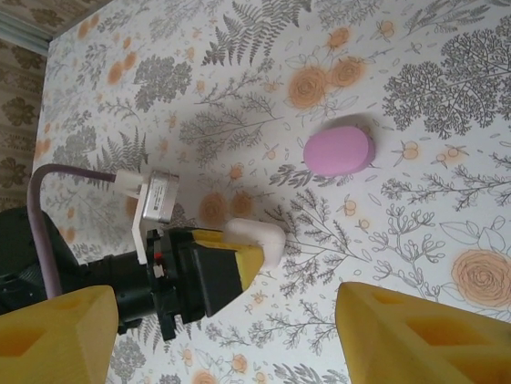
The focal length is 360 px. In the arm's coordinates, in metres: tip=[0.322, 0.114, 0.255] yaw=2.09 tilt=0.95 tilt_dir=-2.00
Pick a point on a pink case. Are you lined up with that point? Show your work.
Pink case: pixel (340, 150)
Where the gripper would land if lowered straight down: (421, 274)
Gap right in the picture ≈ -0.042 m
Gap up in the picture ≈ 0.104 m
Picture right, in the arm's axes = (cos(yaw), sin(yaw)) = (cos(2.09), sin(2.09)) = (-0.496, 0.868)
Picture up, in the arm's axes = (-sin(yaw), cos(yaw)) = (-0.868, -0.496)
Move = gap right * picture right + gap up * picture up = -0.042 * (-0.496, 0.868) + 0.104 * (-0.868, -0.496) = (-0.069, -0.088) m
Goal = tip + move = (0.322, 0.114) + (-0.069, -0.088) = (0.253, 0.026) m
Length of the move = sqrt((-0.069)^2 + (-0.088)^2) = 0.112 m
Lined up (within 0.02 m)? 0.112 >= 0.02, so no
